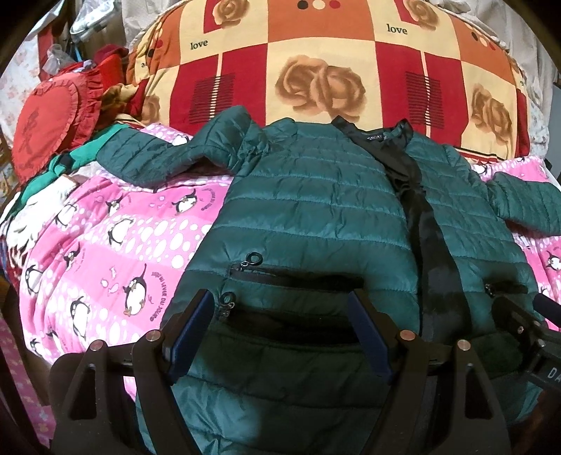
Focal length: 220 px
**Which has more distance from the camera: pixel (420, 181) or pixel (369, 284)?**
Pixel (420, 181)

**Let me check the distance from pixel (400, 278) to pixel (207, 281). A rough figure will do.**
Around 16 cm

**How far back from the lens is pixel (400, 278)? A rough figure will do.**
Around 16 cm

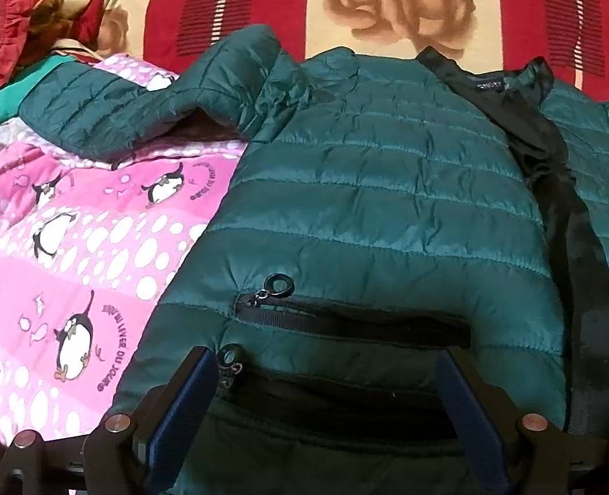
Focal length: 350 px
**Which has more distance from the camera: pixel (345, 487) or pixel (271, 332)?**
Pixel (271, 332)

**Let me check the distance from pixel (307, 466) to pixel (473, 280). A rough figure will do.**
Around 12 cm

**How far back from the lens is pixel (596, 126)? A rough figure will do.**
Around 29 cm

